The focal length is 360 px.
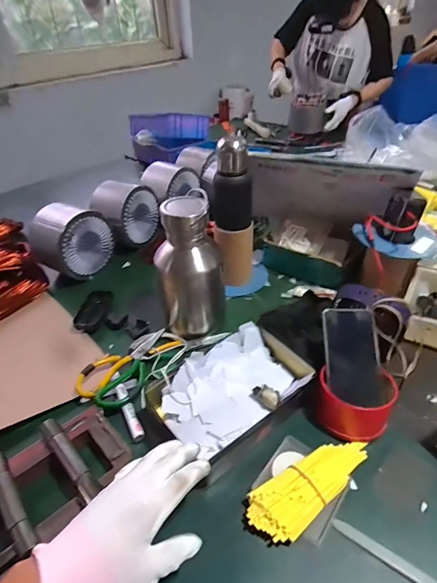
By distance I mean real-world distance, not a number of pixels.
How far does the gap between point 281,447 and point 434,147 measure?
45.56 inches

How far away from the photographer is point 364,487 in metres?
0.46

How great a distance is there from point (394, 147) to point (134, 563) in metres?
1.37

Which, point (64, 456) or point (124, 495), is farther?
point (64, 456)

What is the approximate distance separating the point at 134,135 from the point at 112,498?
1369 mm

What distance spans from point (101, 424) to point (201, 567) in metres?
0.22

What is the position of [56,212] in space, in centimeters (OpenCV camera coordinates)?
(-36.2, -17.6, 80.9)

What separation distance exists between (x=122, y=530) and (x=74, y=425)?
0.23 meters

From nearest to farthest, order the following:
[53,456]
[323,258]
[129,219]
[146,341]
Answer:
[53,456], [146,341], [323,258], [129,219]

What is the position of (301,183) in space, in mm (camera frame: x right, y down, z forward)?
(183, -237, 794)

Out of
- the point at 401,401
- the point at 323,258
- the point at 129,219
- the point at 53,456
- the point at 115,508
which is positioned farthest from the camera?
the point at 129,219

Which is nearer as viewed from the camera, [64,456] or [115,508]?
[115,508]

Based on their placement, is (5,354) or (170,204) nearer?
(170,204)

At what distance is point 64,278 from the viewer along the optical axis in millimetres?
912

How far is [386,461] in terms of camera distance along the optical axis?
19.07 inches

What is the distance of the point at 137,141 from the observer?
145.7 centimetres

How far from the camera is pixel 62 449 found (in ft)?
1.57

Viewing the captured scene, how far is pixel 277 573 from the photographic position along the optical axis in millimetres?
392

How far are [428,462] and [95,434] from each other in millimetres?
453

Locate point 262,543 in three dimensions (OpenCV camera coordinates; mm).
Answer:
(50, 287, 412)

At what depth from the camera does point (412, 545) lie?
41.0 cm

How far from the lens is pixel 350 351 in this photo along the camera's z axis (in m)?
0.54

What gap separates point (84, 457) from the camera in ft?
1.65
